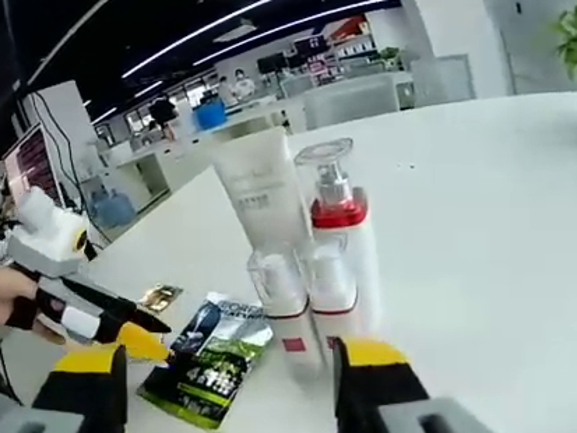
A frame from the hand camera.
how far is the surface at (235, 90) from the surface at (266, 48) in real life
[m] approx. 1.05 metres
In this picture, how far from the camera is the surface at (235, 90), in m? approx. 4.96 metres
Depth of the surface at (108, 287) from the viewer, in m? approx. 0.45 metres
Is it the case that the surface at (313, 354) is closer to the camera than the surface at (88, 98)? yes
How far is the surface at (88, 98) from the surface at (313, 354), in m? approx. 5.88 metres
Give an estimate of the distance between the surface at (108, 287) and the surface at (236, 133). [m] approx. 2.82 metres
